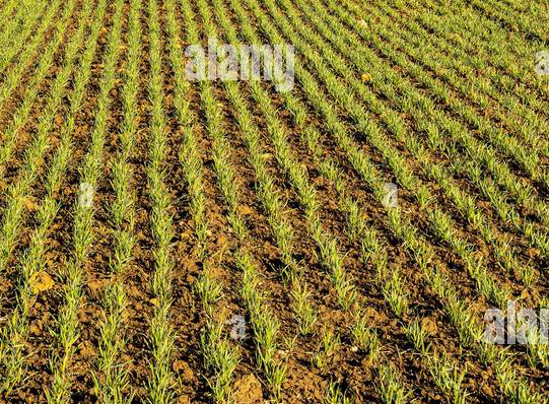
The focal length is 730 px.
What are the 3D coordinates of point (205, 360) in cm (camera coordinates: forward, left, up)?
(483, 45, -100)

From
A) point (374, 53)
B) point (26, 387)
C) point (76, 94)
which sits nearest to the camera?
point (26, 387)

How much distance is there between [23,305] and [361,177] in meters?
3.90

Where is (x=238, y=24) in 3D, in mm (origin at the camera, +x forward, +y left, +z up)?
(15424, 770, 3815)

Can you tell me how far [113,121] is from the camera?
9436 mm

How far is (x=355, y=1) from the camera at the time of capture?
692 inches

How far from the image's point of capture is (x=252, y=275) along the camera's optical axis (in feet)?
19.0

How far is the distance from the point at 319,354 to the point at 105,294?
1655 millimetres

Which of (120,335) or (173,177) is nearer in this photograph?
(120,335)

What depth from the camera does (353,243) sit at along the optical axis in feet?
21.1

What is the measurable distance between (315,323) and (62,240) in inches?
93.7

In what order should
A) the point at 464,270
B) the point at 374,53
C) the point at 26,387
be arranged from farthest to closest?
the point at 374,53 → the point at 464,270 → the point at 26,387

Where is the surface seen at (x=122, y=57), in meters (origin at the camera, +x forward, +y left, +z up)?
(12.69, 2.71, 2.57)

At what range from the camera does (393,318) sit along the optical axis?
5363 millimetres

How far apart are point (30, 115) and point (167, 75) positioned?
264 centimetres

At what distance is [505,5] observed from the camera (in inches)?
650

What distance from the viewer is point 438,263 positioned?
6123 millimetres

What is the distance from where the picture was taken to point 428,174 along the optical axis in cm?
787

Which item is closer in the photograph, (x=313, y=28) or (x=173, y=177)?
(x=173, y=177)

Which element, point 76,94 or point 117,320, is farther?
point 76,94

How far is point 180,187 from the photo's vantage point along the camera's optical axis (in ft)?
24.5

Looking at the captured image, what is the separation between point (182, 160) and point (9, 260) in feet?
8.68

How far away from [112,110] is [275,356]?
5.90 metres
